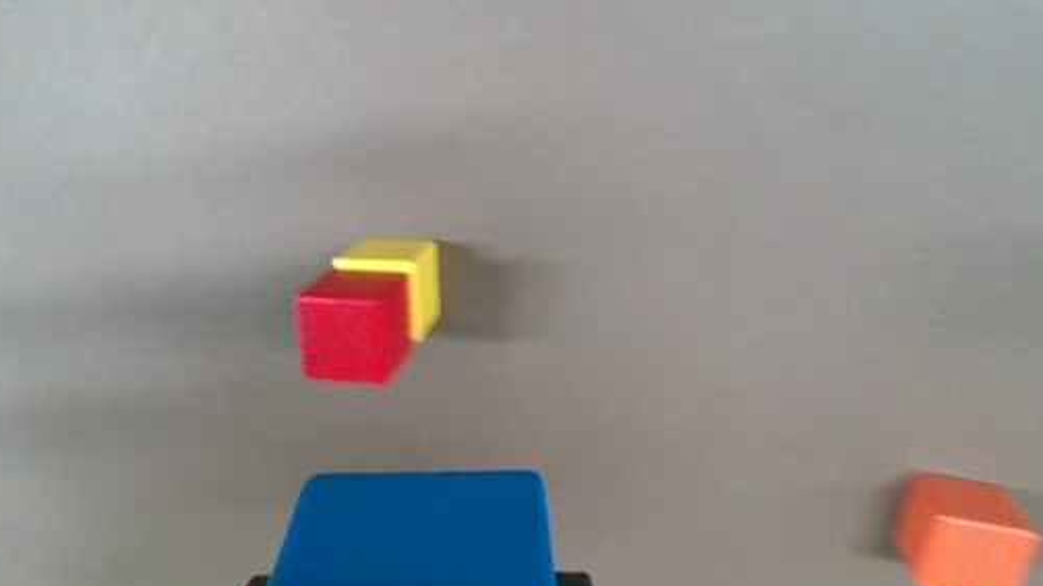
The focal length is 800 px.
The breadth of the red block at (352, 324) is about 0.057 m.
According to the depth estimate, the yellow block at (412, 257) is 0.460 m from the camera.
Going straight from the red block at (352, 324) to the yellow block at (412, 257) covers 0.064 m.
